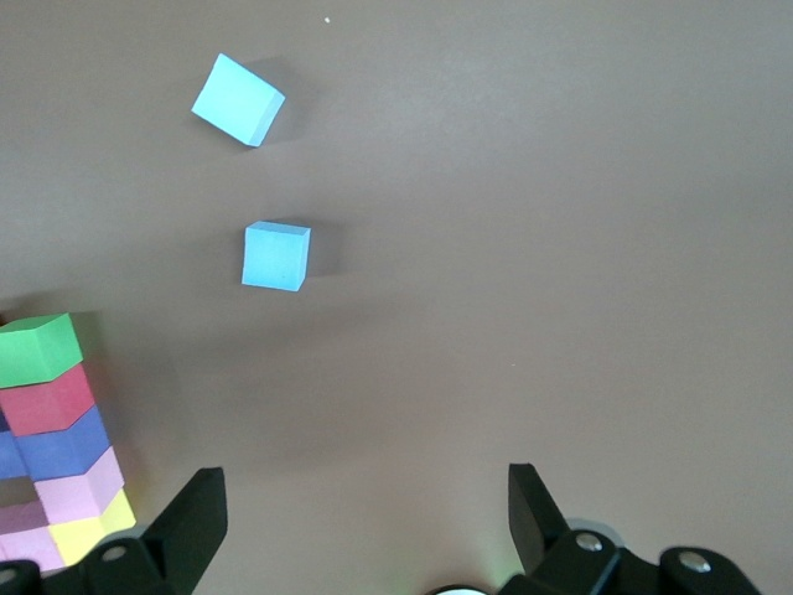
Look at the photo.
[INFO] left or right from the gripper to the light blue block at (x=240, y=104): left
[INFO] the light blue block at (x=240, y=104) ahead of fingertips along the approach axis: 32 cm
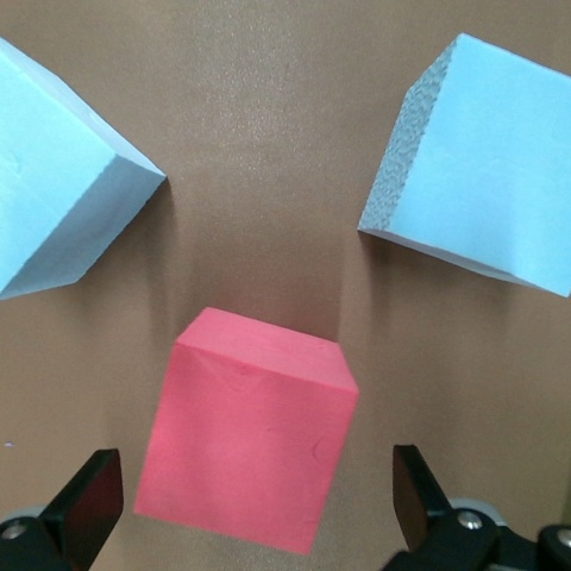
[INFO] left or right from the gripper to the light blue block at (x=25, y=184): left
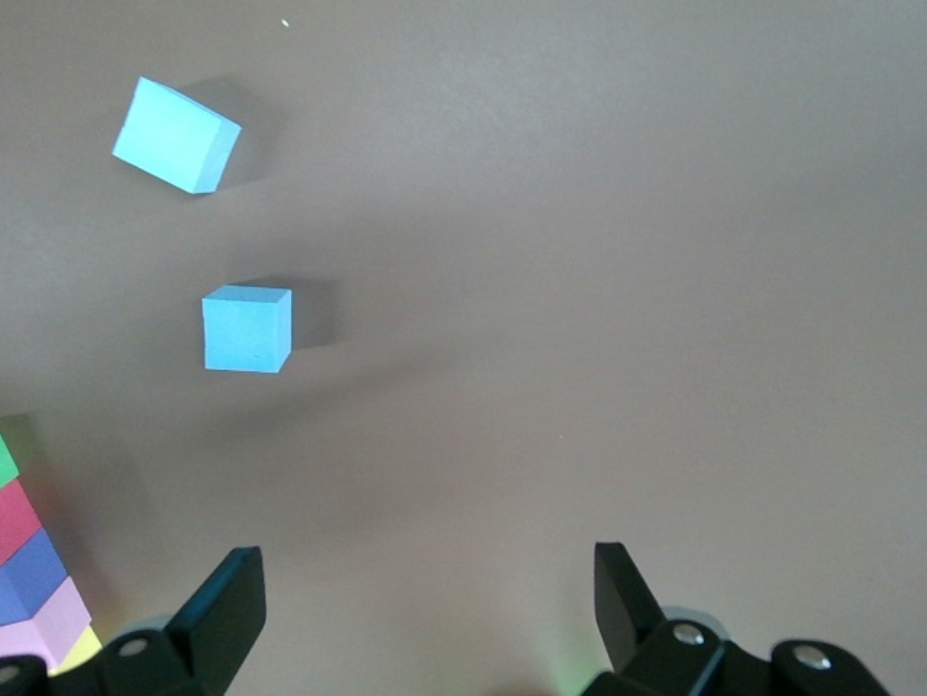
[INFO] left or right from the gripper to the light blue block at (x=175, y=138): left
